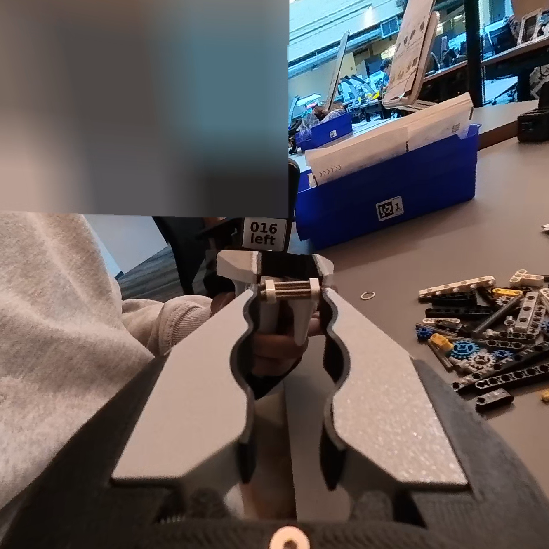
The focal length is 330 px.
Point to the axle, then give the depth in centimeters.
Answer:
(290, 290), 15.2 centimeters

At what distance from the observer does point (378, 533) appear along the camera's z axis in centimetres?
4.6

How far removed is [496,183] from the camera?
0.55 metres

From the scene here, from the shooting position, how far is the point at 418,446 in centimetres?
6.3

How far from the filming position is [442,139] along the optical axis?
19.49 inches

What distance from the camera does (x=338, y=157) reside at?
51.2 centimetres

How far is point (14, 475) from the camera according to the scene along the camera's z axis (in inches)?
5.67

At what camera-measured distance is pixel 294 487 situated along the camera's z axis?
0.21 meters

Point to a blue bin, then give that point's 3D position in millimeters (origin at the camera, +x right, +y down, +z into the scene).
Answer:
(388,189), at (178, -125, 525)

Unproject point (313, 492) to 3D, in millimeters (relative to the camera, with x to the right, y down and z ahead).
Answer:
(25, 140, 192)

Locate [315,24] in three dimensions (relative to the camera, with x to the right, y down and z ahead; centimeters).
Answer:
(65.3, -366.7, 554.4)

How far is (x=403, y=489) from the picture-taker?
0.184 ft

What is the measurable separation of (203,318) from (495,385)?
0.26m

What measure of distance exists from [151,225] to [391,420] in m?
4.79

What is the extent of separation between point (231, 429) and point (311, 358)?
0.26 meters
